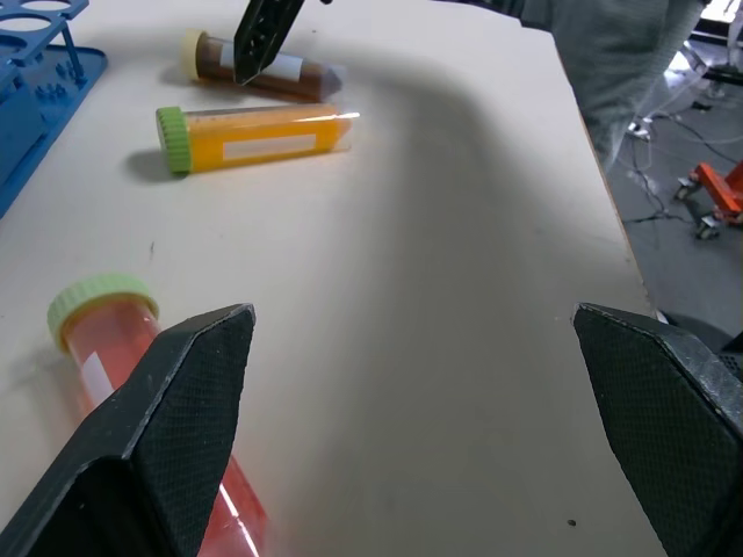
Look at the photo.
Operator: The location of the blue rack located at (48, 78): how do I move the green cap located at (171, 118) there, using the camera's left/right, up/down and forward/back?
Robot: 95 mm left; 40 mm up; 42 mm forward
Operator: Considering the gripper fingers open to 26 mm, is the green cap located at (171, 118) narrow enough to fit between them?
Robot: yep
